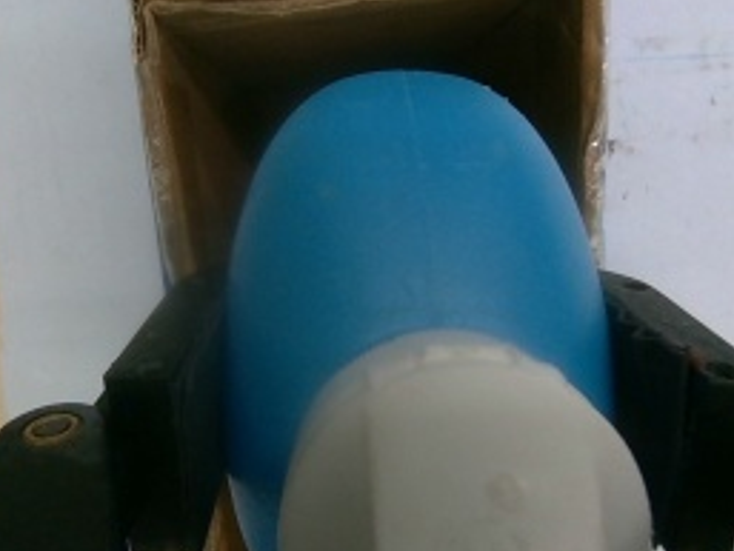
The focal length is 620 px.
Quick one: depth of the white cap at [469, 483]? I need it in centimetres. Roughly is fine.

5 centimetres

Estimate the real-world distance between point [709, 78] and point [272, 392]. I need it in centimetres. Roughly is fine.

30 centimetres

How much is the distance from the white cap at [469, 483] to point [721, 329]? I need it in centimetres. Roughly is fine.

31 centimetres

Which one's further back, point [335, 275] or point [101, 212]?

point [101, 212]

